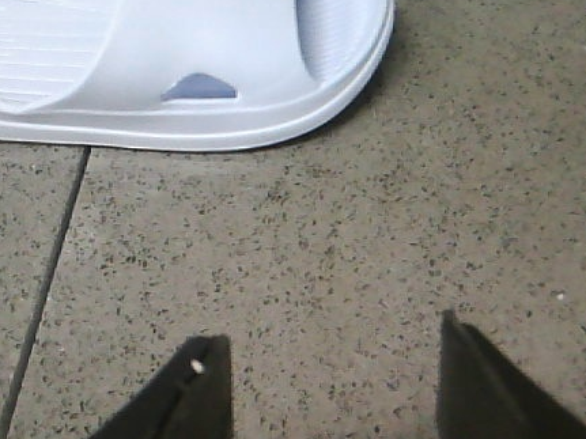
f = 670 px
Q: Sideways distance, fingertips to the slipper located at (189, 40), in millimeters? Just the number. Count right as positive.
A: -57
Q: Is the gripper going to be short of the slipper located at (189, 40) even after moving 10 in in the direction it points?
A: Nope.
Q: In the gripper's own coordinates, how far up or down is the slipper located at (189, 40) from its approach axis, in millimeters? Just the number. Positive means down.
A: -35
